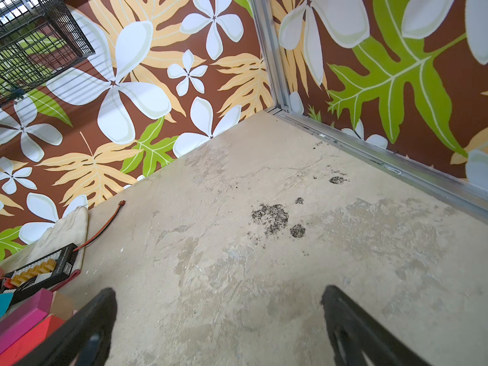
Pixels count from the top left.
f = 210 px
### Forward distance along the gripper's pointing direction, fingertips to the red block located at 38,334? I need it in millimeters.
64 millimeters

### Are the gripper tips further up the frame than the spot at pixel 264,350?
yes

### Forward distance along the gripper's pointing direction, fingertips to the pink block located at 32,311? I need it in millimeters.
78 millimeters

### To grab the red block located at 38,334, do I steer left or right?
left

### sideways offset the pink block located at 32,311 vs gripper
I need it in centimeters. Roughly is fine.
left: 20 centimeters

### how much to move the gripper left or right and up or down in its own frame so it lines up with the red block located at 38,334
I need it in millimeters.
left: 185 millimeters / down: 142 millimeters

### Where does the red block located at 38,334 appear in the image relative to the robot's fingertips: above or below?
below

